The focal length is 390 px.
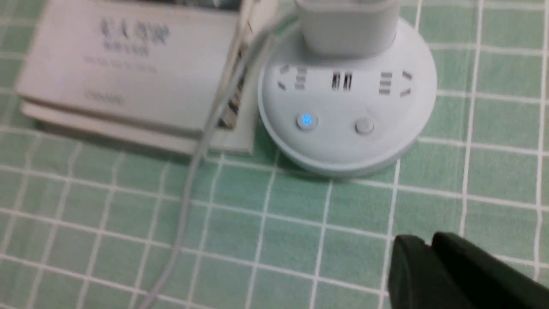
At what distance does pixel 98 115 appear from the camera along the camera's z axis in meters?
0.330

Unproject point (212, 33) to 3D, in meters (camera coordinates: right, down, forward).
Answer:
(-0.058, -0.106, 0.323)

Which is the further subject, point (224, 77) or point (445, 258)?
point (224, 77)

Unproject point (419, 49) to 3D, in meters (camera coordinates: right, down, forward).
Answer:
(0.102, -0.084, 0.292)

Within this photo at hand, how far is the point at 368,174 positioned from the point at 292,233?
2.94 inches

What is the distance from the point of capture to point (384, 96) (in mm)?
285

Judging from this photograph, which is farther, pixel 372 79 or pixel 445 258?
pixel 372 79

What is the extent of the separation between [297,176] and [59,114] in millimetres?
217

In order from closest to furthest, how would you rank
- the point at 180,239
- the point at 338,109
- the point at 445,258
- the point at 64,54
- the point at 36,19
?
the point at 445,258, the point at 338,109, the point at 180,239, the point at 64,54, the point at 36,19

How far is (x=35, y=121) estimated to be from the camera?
1.260ft

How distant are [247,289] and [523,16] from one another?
0.306 metres

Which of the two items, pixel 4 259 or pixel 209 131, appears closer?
pixel 209 131

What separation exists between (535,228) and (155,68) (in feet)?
1.027

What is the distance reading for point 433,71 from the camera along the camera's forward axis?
286 mm

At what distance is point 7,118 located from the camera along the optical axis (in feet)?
1.292

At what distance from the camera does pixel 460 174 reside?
29.3 centimetres

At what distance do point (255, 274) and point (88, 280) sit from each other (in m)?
0.147

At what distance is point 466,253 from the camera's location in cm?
9.6

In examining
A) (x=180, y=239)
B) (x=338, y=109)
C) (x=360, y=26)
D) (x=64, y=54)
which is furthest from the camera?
(x=64, y=54)

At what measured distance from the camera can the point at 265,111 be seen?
0.305 m

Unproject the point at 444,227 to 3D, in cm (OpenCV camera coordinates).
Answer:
(11.8, 4.8, 28.6)

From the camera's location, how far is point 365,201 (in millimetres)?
299

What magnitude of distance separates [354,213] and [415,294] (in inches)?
8.45
